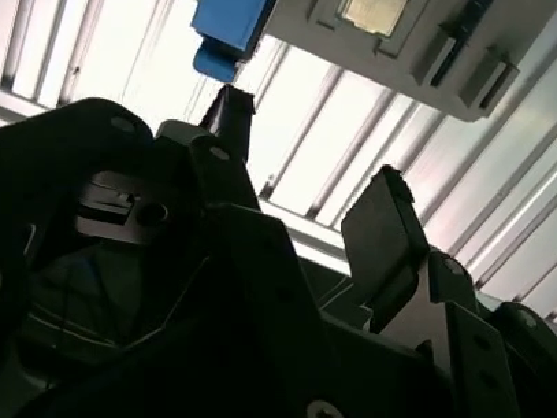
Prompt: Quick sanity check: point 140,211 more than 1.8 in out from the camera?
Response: Yes.

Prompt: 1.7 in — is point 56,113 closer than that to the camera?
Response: No.

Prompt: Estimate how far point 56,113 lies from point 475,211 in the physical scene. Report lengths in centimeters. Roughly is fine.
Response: 38 cm.

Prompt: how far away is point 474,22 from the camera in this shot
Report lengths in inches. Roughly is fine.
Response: 12 in.

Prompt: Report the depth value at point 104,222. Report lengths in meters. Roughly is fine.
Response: 0.10 m.

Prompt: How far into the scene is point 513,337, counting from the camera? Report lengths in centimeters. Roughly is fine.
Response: 12 cm.

